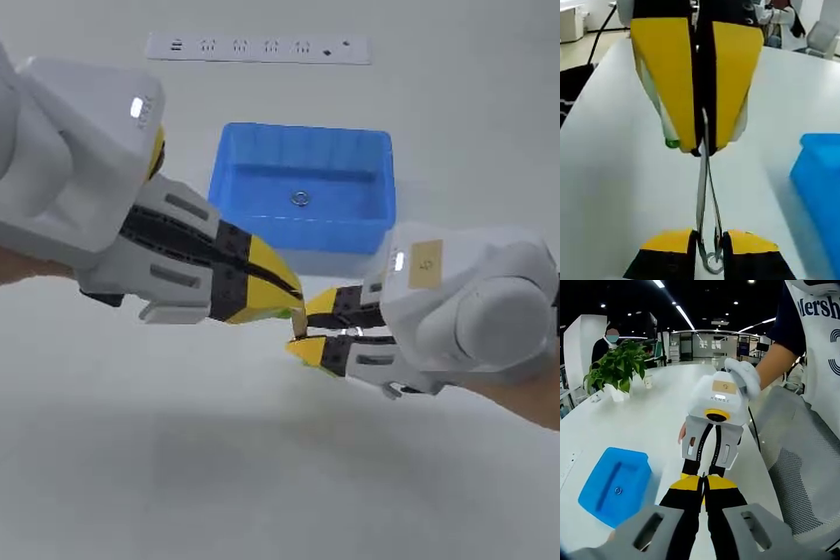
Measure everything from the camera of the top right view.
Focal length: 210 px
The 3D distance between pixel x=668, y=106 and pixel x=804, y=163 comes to 16.8 cm.
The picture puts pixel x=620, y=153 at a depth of 21.9 cm.
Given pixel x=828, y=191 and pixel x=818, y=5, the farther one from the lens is pixel x=818, y=5.
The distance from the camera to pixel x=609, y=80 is 35.2 cm.
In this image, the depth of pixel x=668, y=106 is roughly 6.8 cm.
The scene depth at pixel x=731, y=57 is 7.3 cm.
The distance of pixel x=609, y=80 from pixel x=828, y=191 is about 37.5 cm.
